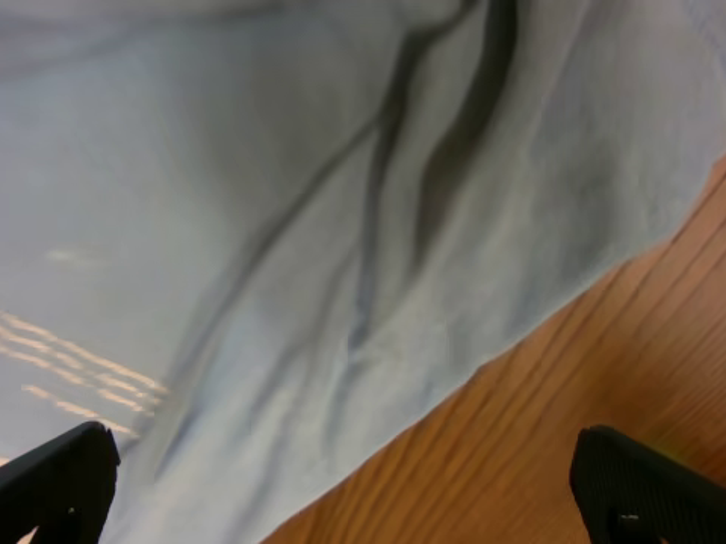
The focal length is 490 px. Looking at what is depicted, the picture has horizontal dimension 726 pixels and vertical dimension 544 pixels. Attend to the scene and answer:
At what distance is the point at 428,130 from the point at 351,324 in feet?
0.271

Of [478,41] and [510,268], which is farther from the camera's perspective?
[510,268]

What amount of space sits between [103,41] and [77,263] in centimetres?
8.4

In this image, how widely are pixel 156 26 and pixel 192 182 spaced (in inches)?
1.95

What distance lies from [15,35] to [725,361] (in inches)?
11.67

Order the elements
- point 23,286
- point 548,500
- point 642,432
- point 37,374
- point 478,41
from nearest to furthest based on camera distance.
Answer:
1. point 478,41
2. point 23,286
3. point 37,374
4. point 642,432
5. point 548,500

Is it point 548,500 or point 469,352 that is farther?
point 548,500

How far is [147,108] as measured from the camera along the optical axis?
0.157 meters

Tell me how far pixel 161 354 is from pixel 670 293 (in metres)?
0.212

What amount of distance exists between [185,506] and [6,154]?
196 millimetres

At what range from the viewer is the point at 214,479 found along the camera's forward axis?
0.819 feet

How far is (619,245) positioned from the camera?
18.8 centimetres

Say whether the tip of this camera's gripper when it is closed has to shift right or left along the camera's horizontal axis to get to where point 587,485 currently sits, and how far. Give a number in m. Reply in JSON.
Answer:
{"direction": "right", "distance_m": 0.046}

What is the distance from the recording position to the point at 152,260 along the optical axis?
185 mm

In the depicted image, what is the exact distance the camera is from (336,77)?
6.08 inches

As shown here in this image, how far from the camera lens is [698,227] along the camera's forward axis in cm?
18.6

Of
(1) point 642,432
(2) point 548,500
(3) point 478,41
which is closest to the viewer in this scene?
(3) point 478,41

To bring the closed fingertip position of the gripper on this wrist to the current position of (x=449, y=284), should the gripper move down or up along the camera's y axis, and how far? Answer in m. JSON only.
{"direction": "up", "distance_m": 0.029}

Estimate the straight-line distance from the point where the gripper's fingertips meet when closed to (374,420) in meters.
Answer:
0.141

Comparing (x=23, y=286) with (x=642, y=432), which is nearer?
(x=23, y=286)

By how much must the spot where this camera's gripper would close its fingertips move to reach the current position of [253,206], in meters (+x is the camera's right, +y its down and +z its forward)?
(-0.035, -0.058, 0.080)

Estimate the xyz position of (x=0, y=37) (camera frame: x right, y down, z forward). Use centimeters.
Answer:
(-11.1, -7.2, 14.5)

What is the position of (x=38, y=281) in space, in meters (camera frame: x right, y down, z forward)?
(-0.129, 0.004, 0.188)

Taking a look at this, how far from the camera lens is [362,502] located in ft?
0.861

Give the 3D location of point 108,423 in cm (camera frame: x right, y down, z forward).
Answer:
(-12.2, 7.2, 22.8)

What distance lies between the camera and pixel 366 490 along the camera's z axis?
0.257m

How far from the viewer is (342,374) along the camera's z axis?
216 mm
